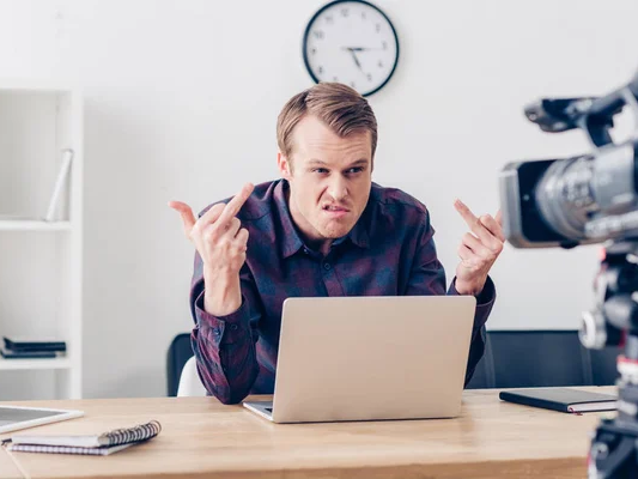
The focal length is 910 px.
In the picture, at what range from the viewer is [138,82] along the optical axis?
2858 mm

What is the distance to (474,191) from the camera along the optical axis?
3.13 meters

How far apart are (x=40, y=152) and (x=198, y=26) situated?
0.63 m

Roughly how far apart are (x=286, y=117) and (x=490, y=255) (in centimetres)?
55

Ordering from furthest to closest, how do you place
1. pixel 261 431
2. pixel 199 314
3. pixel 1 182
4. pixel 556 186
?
pixel 1 182, pixel 199 314, pixel 261 431, pixel 556 186

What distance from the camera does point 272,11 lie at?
2.96 metres

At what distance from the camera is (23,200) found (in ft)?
9.13

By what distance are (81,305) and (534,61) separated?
5.71 feet

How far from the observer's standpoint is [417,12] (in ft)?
10.1

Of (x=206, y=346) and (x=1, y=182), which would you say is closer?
(x=206, y=346)

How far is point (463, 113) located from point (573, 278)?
0.71 m

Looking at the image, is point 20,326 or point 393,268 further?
point 20,326

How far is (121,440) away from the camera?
126cm

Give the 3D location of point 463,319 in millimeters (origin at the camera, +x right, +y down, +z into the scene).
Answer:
(238, 131, 1497)

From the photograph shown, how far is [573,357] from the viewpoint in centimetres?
290

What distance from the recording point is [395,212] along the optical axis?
211 centimetres

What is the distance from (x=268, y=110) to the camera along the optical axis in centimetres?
296

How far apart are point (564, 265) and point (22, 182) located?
185 centimetres

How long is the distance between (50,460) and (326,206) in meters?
0.90

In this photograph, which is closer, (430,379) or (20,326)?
(430,379)

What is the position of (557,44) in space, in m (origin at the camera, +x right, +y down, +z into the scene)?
(0.84, -0.68, 3.20)

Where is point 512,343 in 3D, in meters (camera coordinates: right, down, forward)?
(0.62, 0.33, 2.90)

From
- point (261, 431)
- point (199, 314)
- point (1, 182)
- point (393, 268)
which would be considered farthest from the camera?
point (1, 182)
